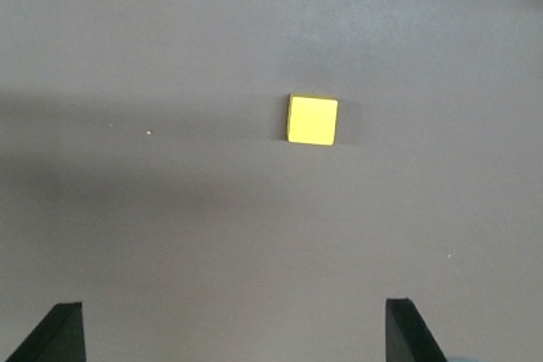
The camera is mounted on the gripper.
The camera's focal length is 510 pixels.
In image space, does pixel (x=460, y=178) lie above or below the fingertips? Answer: above
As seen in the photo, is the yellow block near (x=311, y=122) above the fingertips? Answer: yes
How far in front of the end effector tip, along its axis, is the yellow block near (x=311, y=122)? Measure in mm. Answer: 393 mm
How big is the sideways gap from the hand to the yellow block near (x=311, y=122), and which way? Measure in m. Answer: right by 0.060 m
